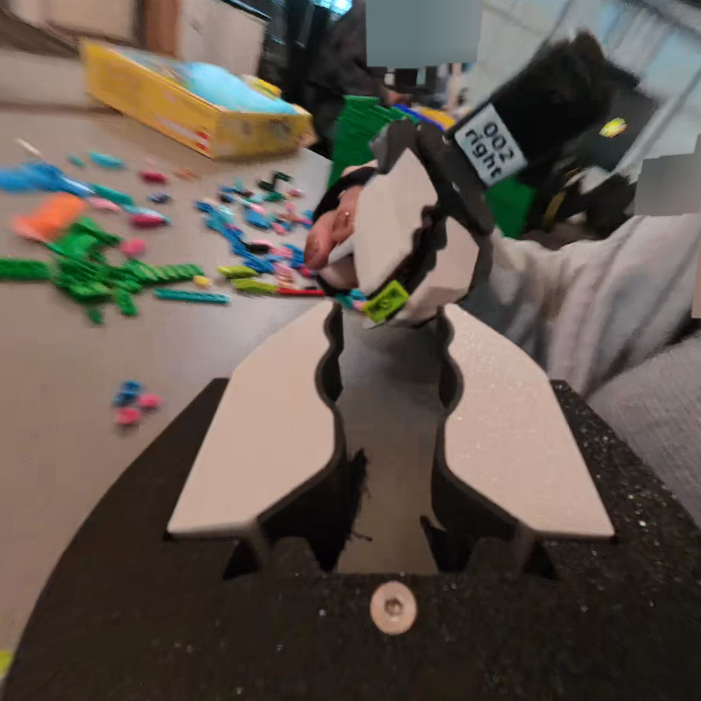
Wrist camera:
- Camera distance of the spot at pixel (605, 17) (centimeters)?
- 447.2 cm
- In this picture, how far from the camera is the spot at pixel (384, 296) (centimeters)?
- 14.2 cm
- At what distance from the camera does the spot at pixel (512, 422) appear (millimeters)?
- 79 mm
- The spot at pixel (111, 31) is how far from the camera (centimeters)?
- 401.6 cm
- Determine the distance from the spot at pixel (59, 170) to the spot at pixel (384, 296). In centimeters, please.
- 35.5 cm
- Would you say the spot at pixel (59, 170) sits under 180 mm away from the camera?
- no
